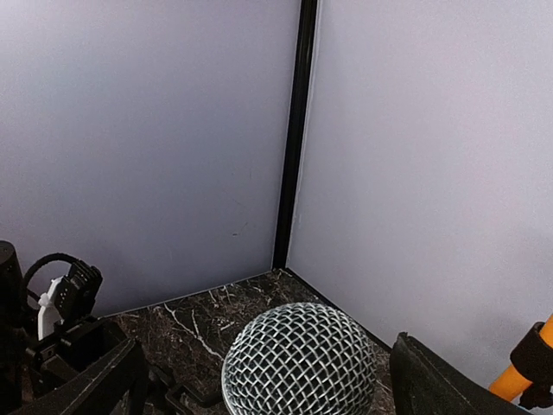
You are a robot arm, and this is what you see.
How far is the microphone at <302, 358> from my fingertips? Give it in mm.
Answer:
26 mm
